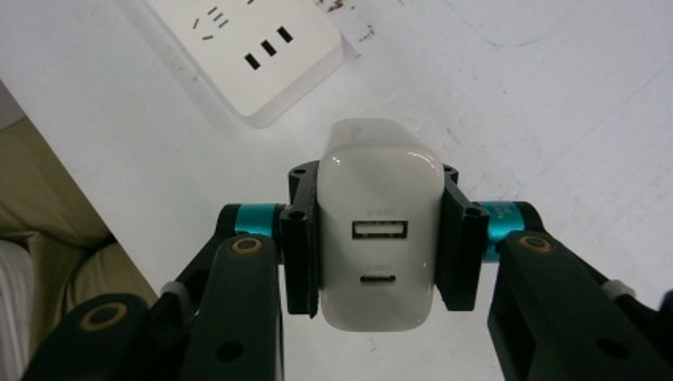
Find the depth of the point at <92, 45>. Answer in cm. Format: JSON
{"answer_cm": 26.7}
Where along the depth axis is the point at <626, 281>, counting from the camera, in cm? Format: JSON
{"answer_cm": 22.7}
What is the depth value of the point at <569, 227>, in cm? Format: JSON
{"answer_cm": 23.2}
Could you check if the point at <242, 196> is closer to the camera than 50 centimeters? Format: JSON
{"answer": true}
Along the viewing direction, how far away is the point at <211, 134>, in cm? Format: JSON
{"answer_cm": 25.5}
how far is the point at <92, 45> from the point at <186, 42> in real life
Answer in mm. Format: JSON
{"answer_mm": 96}
